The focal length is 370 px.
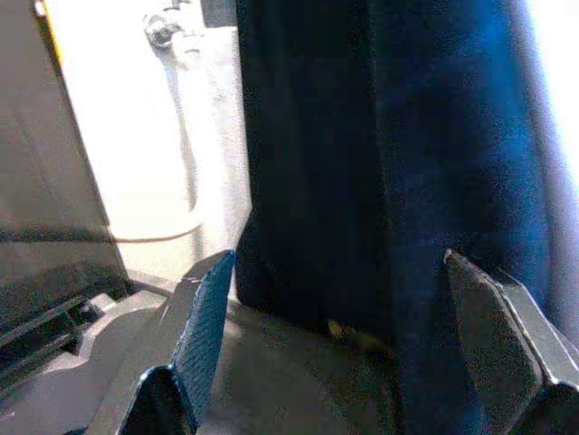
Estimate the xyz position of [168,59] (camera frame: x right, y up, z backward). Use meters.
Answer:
(-0.204, 0.260, -0.606)

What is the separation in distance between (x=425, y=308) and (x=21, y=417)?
334mm

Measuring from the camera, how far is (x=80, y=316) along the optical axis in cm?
31.4

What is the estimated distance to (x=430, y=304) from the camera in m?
0.11

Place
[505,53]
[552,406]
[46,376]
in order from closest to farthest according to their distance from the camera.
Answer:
[552,406], [505,53], [46,376]

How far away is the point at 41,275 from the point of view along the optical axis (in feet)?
1.05

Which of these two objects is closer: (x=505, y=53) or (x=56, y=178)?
(x=505, y=53)

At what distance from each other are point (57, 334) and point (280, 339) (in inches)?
7.40

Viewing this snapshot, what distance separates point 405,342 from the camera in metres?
0.12

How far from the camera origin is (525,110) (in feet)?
0.31

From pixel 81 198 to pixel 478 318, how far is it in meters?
0.35

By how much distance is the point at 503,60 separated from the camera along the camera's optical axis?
8.9 cm

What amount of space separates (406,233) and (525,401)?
0.163 feet

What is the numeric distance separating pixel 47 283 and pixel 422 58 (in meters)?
0.36

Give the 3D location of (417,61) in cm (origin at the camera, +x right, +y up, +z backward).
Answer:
(3.2, 4.0, -9.4)

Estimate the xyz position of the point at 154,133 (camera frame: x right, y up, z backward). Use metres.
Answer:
(-0.227, 0.136, -0.605)

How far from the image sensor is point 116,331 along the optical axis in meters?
0.31

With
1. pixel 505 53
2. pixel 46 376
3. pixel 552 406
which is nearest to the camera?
pixel 552 406

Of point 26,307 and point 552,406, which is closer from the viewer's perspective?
point 552,406

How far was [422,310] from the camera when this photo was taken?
0.11 m

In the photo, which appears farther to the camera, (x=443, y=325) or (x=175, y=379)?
(x=443, y=325)

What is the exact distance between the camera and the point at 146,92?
59.6 centimetres

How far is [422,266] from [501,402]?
40mm
